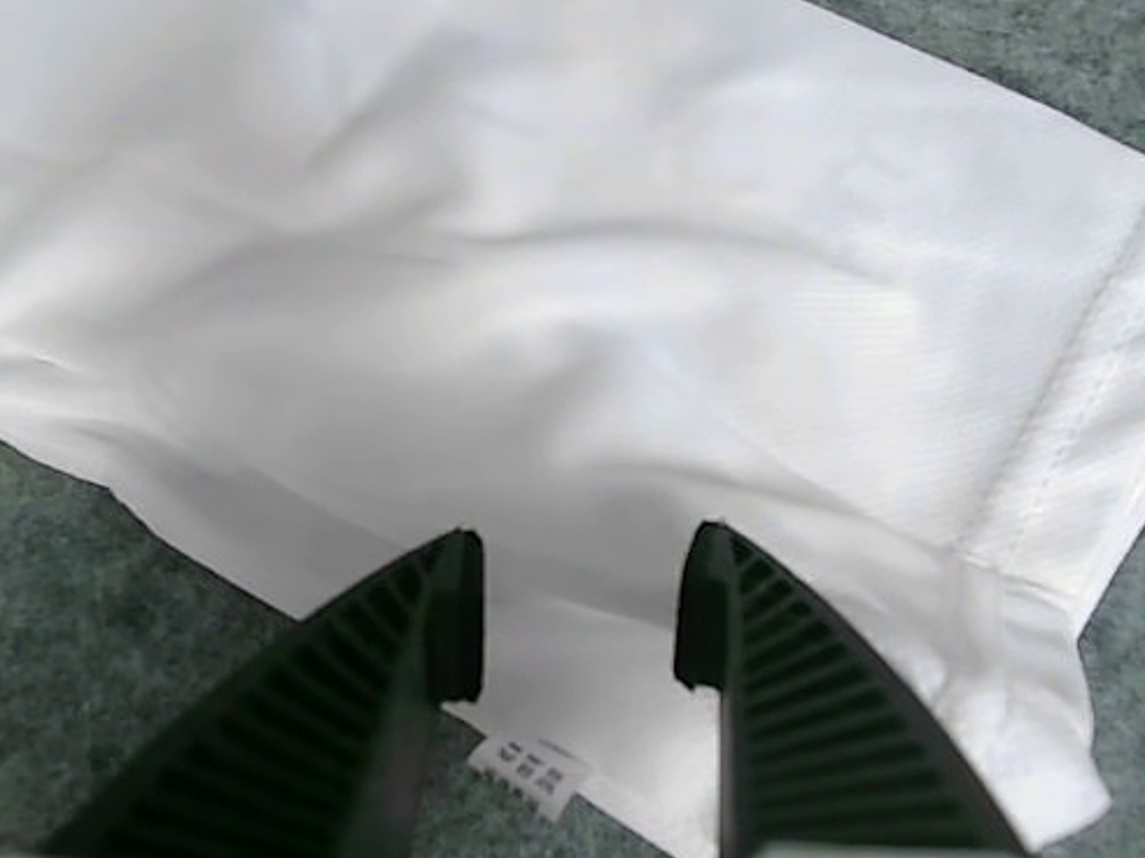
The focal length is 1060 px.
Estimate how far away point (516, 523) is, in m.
0.170
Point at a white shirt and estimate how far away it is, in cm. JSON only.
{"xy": [551, 229], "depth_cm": 19.1}
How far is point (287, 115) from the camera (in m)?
0.191
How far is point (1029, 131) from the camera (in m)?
0.202
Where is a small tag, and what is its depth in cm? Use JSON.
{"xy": [530, 761], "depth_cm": 15.7}
